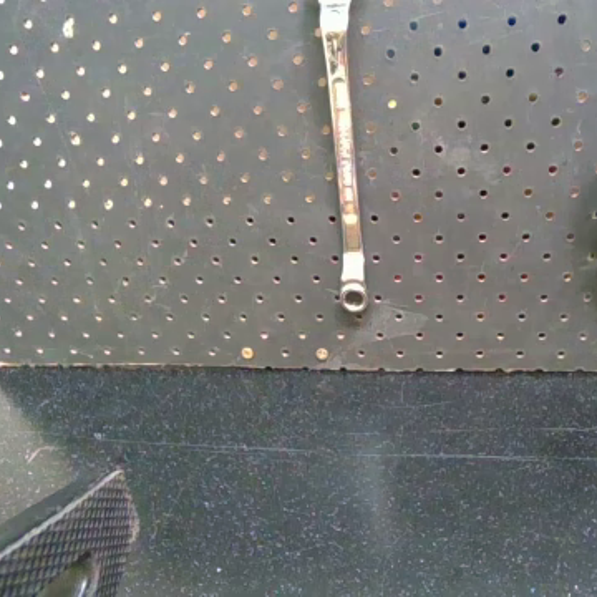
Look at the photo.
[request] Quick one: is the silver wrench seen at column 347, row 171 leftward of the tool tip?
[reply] yep
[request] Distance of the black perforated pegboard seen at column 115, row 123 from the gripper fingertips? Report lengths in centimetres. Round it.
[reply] The fingertips are 31 centimetres from the black perforated pegboard seen at column 115, row 123.
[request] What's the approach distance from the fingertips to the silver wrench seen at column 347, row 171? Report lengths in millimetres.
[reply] Looks like 241 millimetres.
